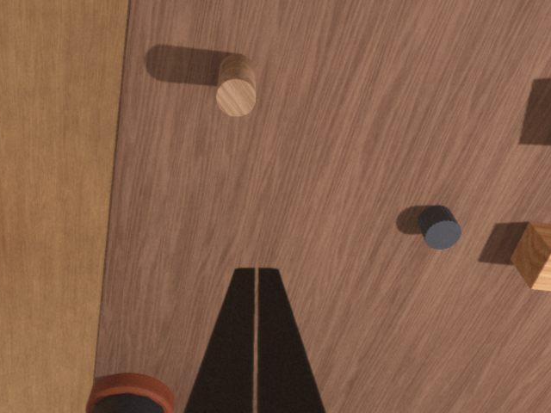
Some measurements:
Depth estimate for the point at 100,67, please. Use centimeters. No need to be exact. Say it as you would aloud.
Answer: one hundred nineteen centimetres
Depth estimate for the cap @ 439,227, please. Use centimeters. No need to be exact. Say it as you would aloud.
Answer: forty-two centimetres
Depth estimate for the point at 36,68, please. Use centimeters. No need to be exact. Say it as you would aloud.
Answer: one hundred eighteen centimetres
Depth estimate for the cylinder @ 236,85, please. Use centimeters. No need to be exact. Say it as you would aloud.
Answer: thirty-two centimetres
Depth estimate for the point at 96,94, please. Use centimeters. No need to be exact. Say it as you would aloud.
Answer: one hundred twenty-two centimetres
Depth estimate for the point at 300,216, please. Use centimeters. No need to be exact. Say it as you would aloud.
Answer: forty-three centimetres
